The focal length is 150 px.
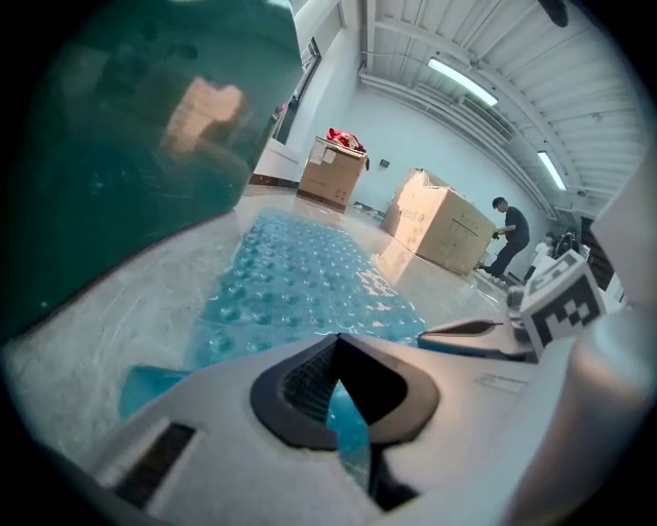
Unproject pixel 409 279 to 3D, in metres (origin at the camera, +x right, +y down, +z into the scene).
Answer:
(0.258, 0.059, 0.501)

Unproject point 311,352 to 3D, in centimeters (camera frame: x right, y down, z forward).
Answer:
(-1.3, 5.2, 8.1)

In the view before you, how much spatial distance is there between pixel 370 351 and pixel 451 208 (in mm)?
1053

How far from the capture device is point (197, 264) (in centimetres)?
21.1

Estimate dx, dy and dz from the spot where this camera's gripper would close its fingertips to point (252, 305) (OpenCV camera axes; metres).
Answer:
(-0.121, 0.006, 0.085)

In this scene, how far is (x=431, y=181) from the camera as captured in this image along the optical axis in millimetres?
1061

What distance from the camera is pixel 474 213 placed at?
77.8 centimetres

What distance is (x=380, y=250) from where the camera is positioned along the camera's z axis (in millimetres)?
691

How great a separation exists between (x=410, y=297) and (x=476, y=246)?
38.33 inches

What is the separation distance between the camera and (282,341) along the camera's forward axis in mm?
169

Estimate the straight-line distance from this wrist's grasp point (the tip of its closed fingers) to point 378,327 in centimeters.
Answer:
16.5

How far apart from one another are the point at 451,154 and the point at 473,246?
123.00 inches

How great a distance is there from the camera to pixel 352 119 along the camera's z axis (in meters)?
2.447

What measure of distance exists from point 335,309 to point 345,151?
131.4 centimetres

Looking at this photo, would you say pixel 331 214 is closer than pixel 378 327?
No

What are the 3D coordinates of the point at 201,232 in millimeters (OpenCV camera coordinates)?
(-306, -70, 291)

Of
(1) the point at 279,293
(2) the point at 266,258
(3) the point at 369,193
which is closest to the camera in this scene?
(1) the point at 279,293

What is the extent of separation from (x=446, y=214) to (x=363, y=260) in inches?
28.08

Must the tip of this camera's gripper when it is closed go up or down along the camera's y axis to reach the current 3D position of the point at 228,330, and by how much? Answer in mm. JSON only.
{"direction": "down", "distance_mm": 25}

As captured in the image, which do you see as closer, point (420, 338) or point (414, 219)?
point (420, 338)

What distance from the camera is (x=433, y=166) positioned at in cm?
264.7

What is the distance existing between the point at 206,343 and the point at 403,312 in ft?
1.130

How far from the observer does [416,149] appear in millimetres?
2558

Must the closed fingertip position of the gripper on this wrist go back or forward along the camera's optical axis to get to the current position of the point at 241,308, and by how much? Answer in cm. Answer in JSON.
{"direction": "forward", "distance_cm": 7.4}

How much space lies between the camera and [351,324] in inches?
9.26

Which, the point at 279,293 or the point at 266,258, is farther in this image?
the point at 266,258

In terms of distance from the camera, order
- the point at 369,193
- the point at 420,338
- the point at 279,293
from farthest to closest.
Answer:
the point at 369,193 → the point at 279,293 → the point at 420,338
